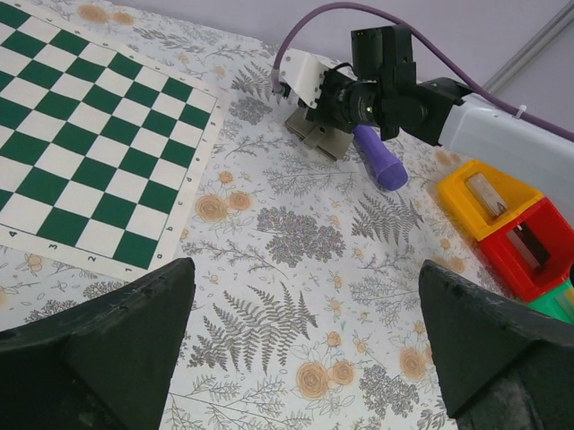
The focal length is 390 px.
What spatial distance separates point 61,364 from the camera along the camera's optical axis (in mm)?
72

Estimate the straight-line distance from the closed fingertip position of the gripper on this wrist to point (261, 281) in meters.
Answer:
0.32

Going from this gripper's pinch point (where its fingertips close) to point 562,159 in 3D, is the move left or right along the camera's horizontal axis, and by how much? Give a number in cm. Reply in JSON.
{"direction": "right", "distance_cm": 25.6}

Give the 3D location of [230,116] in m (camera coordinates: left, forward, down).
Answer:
(0.084, 0.584, -0.147)

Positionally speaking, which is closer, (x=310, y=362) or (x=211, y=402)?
(x=211, y=402)

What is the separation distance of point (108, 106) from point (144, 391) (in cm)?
48.1

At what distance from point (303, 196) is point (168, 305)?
1.458ft

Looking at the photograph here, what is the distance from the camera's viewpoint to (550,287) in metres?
0.58

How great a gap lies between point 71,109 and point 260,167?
24.4 cm

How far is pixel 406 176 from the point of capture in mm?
617

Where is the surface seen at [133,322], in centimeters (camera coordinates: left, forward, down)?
(3.9, 9.9, 2.7)

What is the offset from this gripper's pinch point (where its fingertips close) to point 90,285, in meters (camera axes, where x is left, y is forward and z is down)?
(0.201, 0.242, 0.049)

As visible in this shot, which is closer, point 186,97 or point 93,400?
point 93,400

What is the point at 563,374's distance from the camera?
6.0cm

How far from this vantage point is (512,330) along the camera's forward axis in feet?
0.25

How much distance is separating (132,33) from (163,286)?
1.939 feet

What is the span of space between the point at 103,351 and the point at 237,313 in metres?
0.36

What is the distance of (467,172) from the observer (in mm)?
669

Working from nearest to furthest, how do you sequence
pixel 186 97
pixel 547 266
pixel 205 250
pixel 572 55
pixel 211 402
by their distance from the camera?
pixel 211 402 → pixel 205 250 → pixel 186 97 → pixel 547 266 → pixel 572 55

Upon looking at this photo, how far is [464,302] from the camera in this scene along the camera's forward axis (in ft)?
0.33

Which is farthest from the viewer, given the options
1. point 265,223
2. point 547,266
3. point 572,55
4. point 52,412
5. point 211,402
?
point 572,55

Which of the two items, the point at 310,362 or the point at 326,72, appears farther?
the point at 326,72

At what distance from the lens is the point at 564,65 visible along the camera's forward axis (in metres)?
0.80

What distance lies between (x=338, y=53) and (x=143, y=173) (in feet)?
1.64

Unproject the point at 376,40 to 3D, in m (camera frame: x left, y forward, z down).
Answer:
(-0.104, 0.442, -0.202)

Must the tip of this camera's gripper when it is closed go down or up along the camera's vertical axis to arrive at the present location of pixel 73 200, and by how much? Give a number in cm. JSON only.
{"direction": "up", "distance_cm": 3.6}

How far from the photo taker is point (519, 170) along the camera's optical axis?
0.38m
